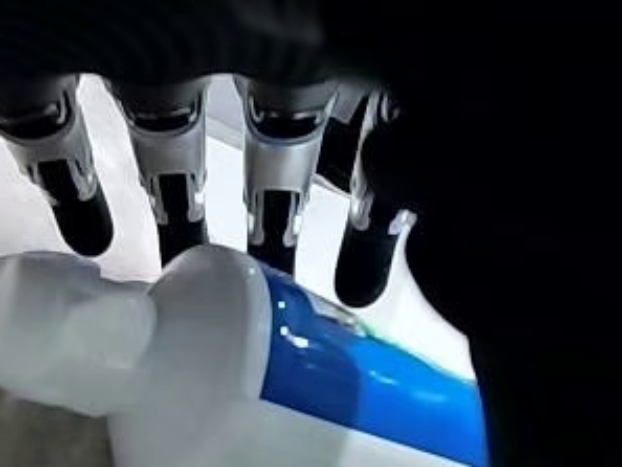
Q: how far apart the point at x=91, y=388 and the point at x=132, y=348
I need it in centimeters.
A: 1.1
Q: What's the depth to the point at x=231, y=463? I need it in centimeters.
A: 11.5
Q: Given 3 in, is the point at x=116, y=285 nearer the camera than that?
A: Nope
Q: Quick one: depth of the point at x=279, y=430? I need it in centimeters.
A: 12.0
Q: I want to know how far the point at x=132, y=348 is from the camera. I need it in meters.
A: 0.124
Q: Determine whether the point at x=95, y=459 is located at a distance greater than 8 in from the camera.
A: Nope
